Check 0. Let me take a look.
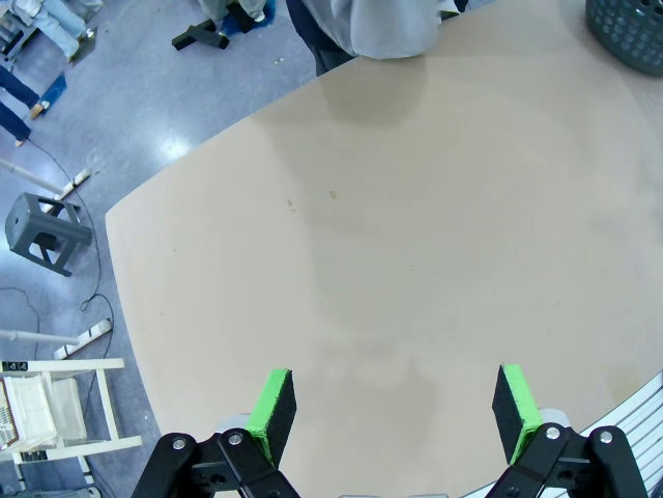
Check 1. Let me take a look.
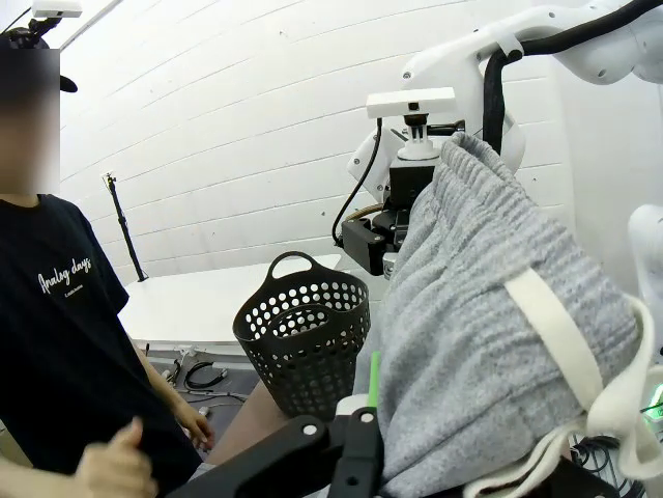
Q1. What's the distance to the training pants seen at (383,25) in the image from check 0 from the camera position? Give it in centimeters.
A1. 42.8 centimetres, roughly.

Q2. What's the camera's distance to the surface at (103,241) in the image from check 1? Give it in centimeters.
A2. Somewhere near 223.7 centimetres.

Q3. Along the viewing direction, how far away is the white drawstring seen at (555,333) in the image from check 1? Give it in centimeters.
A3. Somewhere near 7.0 centimetres.

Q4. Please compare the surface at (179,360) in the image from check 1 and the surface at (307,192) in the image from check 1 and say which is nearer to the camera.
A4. The surface at (307,192) in the image from check 1 is closest.

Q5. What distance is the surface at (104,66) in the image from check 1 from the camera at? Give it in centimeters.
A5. Around 176.7 centimetres.

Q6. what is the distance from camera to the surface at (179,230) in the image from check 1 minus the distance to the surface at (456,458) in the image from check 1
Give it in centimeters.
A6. That's about 193.4 centimetres.

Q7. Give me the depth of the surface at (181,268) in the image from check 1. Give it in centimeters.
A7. 209.4 centimetres or so.

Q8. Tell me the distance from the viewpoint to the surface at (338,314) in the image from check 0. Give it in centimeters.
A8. I'd say 43.6 centimetres.

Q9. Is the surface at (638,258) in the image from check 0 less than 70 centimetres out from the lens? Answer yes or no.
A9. yes

